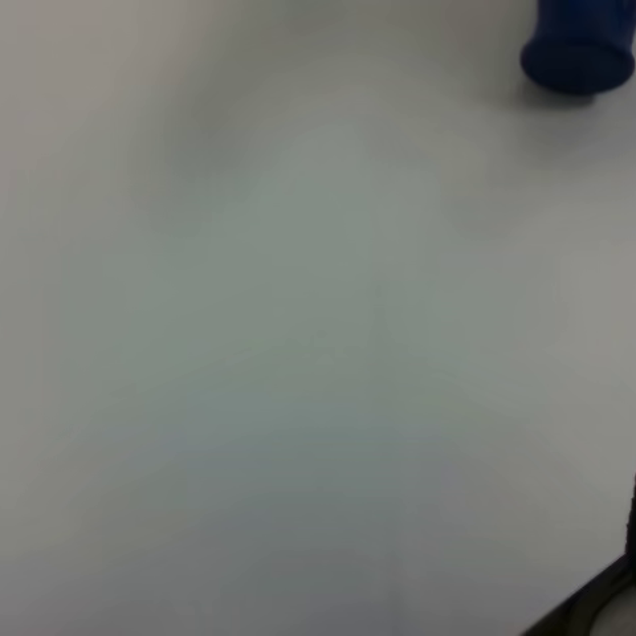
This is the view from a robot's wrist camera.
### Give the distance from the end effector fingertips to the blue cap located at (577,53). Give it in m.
roughly 0.303 m

